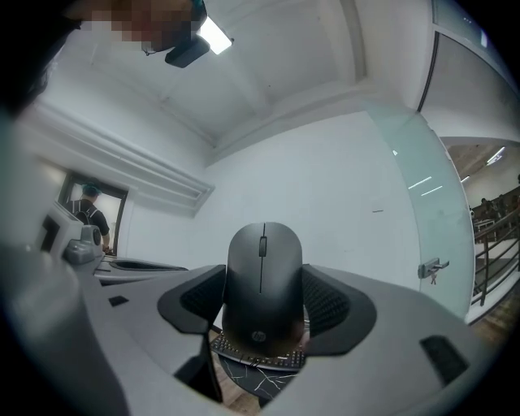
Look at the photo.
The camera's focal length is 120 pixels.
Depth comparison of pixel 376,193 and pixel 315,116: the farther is pixel 315,116.
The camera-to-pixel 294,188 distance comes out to 1.11 m.
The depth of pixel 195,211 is 1.81 m.
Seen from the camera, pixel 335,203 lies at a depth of 0.90 m.
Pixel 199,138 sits 2.00 m from the camera.
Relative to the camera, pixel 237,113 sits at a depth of 1.90 m.
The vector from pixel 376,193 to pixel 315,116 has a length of 1.35 m.
